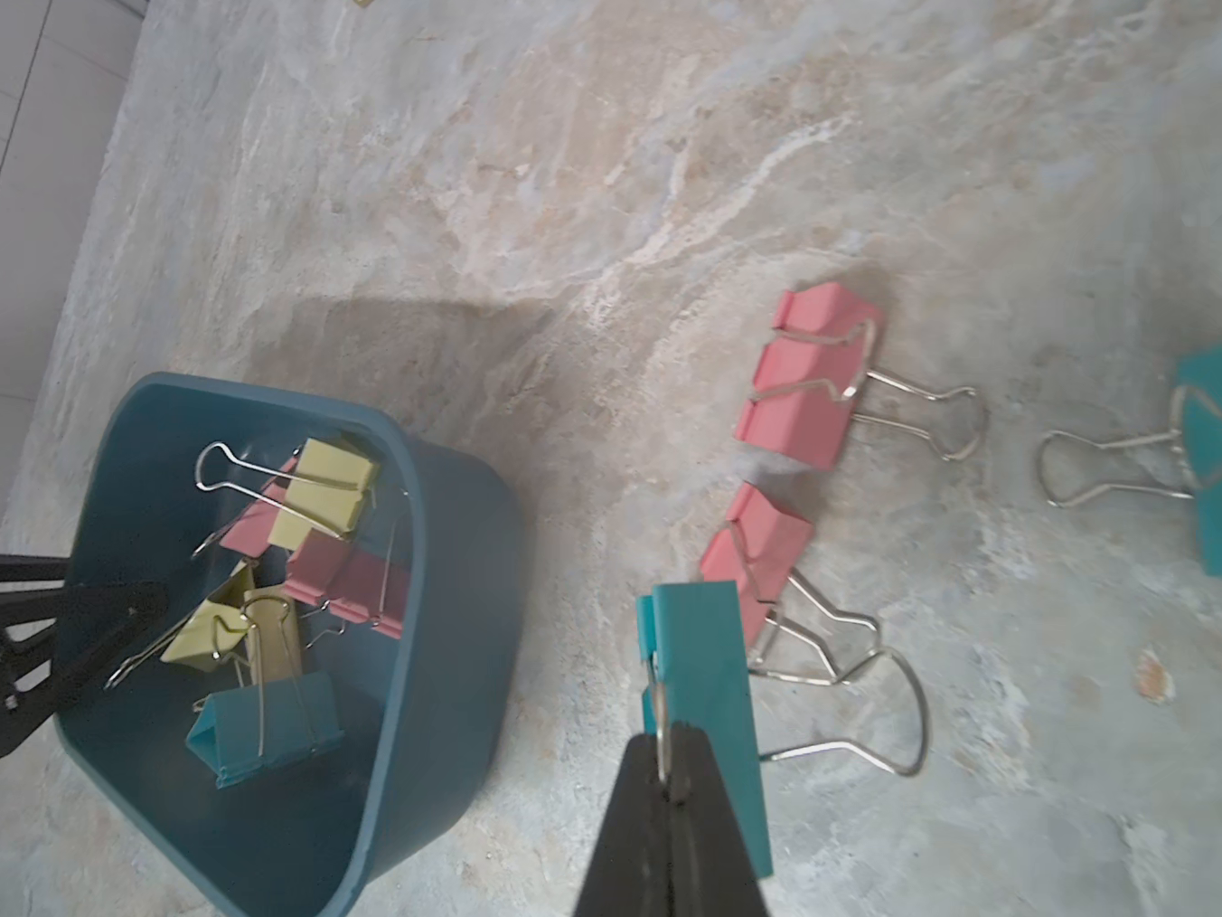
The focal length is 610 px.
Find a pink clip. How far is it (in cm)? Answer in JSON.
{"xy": [753, 553], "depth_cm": 18.4}
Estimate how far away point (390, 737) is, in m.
0.181
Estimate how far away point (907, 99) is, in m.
0.204
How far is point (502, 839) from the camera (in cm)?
23.3
